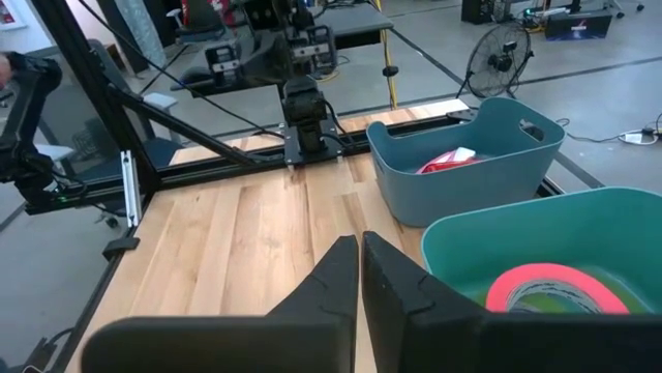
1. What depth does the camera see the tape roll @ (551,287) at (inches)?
approximately 13.6 inches
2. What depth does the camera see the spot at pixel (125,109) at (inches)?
approximately 25.0 inches
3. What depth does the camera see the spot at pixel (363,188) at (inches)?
approximately 25.2 inches
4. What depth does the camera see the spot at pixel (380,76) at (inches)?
approximately 139.8 inches
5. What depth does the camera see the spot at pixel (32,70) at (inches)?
approximately 28.8 inches
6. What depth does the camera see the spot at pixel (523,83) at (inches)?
approximately 114.1 inches
